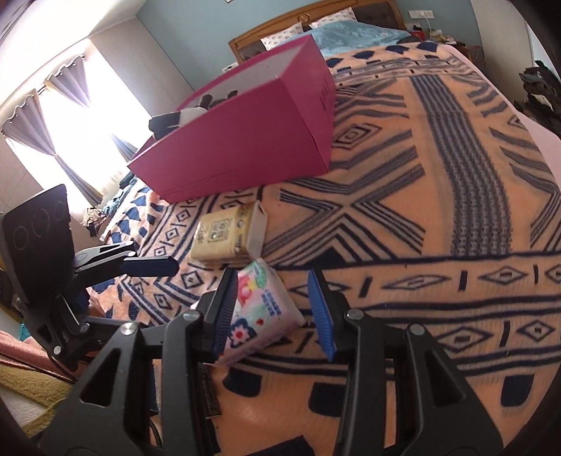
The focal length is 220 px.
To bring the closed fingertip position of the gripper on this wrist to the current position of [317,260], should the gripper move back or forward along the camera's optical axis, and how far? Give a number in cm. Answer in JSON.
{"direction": "forward", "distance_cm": 2.9}

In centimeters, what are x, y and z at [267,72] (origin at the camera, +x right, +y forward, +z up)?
(-0.8, 33.0, 27.2)

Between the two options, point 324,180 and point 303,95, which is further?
point 324,180

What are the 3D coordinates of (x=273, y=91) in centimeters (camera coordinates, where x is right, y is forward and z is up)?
(0.1, 14.3, 9.8)

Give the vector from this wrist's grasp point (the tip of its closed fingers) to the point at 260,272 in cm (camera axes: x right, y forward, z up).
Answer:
(-0.9, 1.6, 0.1)

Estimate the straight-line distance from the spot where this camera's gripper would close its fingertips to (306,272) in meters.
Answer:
0.037

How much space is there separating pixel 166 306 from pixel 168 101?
9.398 feet

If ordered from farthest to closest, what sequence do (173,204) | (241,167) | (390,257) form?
(173,204), (241,167), (390,257)

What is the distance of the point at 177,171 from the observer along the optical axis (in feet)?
0.866

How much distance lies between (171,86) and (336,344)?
3.135m

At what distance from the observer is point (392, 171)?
167 millimetres

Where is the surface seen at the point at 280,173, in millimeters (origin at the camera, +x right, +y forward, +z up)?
(9, 222, 49)

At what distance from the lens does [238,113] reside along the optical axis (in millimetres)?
168

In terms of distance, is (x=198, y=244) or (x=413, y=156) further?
(x=198, y=244)

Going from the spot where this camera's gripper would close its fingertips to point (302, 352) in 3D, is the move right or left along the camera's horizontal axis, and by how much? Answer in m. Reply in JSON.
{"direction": "right", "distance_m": 0.019}

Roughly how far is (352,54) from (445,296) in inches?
20.85

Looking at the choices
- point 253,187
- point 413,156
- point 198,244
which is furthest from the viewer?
point 253,187

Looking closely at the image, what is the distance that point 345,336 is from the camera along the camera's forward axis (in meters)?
0.069

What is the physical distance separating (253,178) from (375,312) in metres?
0.184

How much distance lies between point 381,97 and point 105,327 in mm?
378

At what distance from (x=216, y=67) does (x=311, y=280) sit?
2.903m

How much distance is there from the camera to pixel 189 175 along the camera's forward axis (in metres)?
0.264

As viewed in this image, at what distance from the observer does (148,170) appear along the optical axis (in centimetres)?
27.8

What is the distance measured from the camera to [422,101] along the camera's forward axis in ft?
0.635

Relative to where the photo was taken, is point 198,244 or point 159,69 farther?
point 159,69

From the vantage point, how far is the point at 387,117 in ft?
0.683

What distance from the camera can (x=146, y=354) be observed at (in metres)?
0.062
